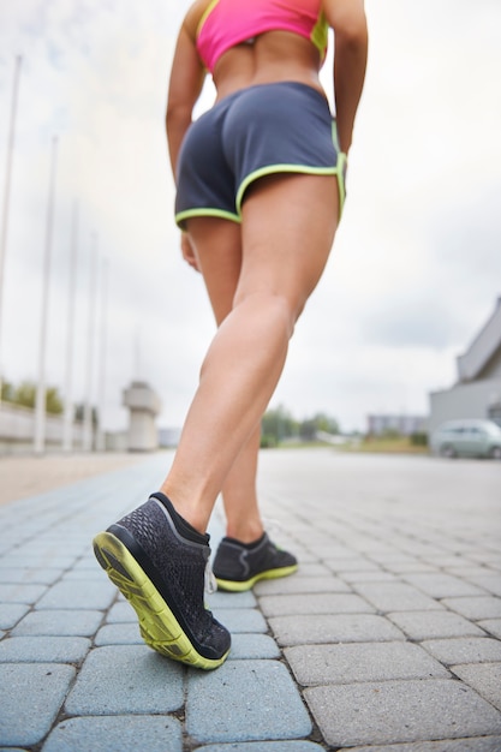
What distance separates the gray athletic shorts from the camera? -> about 1.59 meters
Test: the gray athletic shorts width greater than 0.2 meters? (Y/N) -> Y
